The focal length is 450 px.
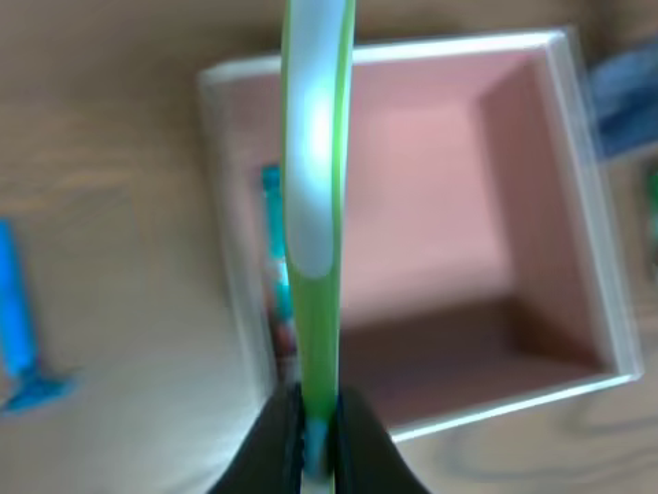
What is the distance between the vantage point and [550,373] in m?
0.275

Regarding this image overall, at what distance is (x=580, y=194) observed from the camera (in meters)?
0.256

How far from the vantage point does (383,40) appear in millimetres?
329

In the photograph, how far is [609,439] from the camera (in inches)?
13.26

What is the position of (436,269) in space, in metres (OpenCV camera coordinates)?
(0.075, 0.016, 0.318)

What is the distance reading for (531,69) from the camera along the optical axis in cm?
26.9

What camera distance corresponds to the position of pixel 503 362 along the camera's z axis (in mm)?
304

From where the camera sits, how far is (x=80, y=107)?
0.925 feet

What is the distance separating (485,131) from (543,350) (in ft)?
0.522

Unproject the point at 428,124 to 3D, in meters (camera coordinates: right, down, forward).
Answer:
(0.071, -0.089, 0.327)

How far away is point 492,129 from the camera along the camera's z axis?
321 millimetres

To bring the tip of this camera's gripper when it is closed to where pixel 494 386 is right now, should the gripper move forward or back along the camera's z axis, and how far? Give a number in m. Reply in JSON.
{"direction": "forward", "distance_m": 0.174}

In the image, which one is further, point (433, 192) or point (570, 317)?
point (433, 192)

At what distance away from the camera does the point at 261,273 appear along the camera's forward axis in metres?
0.295

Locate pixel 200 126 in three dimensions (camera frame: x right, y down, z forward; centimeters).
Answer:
(-8.7, -8.1, 29.6)

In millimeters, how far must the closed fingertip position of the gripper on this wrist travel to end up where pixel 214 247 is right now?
212

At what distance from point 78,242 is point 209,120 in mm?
116

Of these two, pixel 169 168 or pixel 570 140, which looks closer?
pixel 570 140

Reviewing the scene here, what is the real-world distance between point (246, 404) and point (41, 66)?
0.258 m

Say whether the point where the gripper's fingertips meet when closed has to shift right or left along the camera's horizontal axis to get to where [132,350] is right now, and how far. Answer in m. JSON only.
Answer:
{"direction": "left", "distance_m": 0.120}

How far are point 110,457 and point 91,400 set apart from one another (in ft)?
0.124

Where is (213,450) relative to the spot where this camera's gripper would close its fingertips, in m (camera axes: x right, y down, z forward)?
(-0.069, 0.097, 0.187)

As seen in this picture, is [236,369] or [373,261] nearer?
[236,369]

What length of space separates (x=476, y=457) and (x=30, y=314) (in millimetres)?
311
